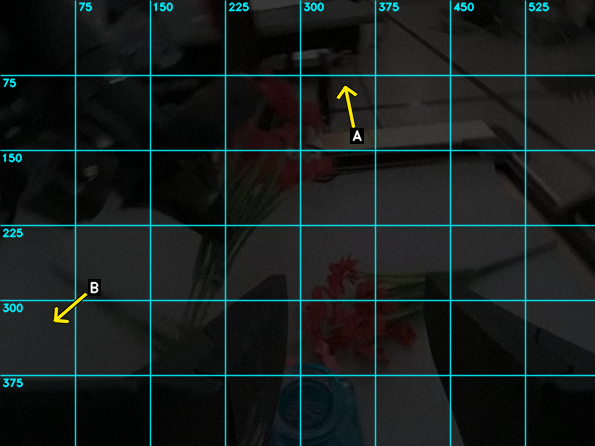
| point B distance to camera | 45 cm |
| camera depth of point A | 342 cm |
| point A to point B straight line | 327 cm |
